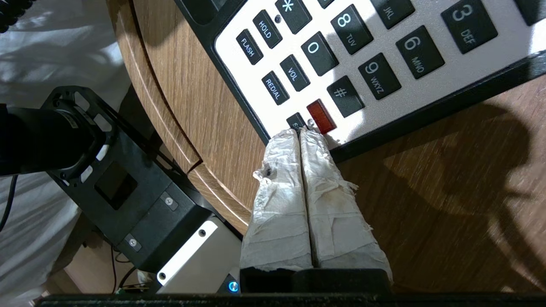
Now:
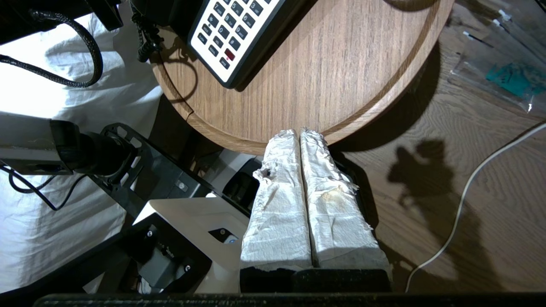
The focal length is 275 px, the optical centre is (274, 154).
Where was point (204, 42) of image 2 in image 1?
[250, 61]
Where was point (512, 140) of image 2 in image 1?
out of view
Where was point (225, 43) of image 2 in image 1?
[310, 84]
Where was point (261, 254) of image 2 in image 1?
on the gripper
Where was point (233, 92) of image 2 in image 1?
hidden
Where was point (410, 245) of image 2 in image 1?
hidden
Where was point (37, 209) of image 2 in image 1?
out of view
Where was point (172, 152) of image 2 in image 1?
hidden
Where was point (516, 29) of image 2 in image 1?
out of view
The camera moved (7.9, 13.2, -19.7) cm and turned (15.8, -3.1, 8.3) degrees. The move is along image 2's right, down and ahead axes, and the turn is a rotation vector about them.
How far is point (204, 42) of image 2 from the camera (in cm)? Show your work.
In image 1: (250, 61)
Lens distortion: small
With the camera's turn undone = (250, 61) rotated by (-15.8, 3.1, -8.3) degrees = (259, 143)
Shift in y = 143 - 42 = 101 px
Pixels from centre = 143 - 154 = -11 px
Depth = (focal length · move down - pixels from centre · move ahead) / shift = (275 · 13.2 - (-11) · (-19.7)) / 101 = (3630 - 216.7) / 101 = 3413.3 / 101 = 33.8 cm
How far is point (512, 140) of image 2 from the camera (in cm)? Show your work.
In image 1: out of view, so can't triangulate
Estimated depth ≈ 71.2 cm
